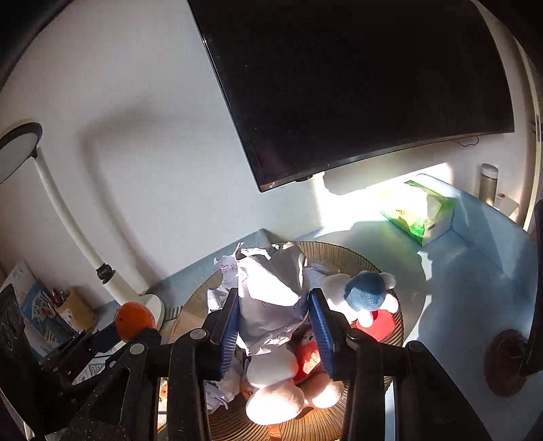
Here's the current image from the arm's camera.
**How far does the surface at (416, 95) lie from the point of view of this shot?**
224 millimeters

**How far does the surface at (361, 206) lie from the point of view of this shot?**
443 millimeters

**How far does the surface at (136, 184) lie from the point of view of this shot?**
322 millimeters

